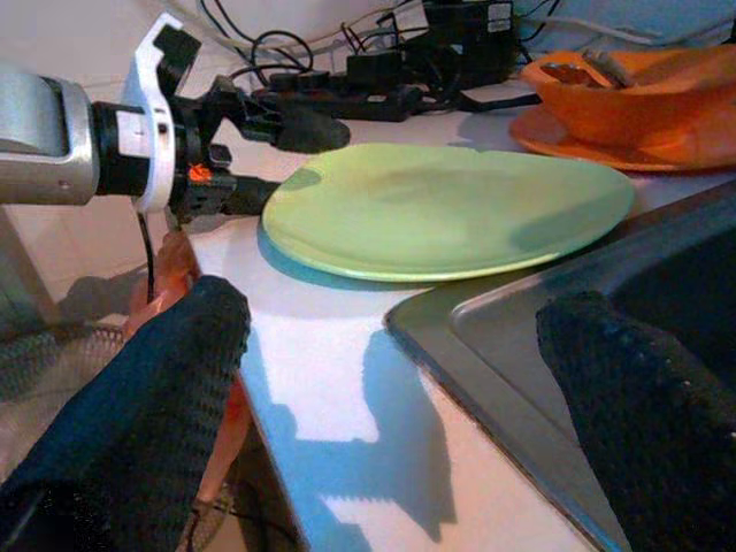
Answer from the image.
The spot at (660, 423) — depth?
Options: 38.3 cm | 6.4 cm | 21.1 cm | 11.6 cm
6.4 cm
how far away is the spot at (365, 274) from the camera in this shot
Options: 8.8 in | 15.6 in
8.8 in
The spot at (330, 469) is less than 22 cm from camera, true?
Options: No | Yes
Yes
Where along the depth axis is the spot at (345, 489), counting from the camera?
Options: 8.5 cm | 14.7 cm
14.7 cm
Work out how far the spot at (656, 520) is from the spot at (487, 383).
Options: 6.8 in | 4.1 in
4.1 in
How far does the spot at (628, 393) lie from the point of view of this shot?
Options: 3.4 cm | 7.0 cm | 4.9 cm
7.0 cm
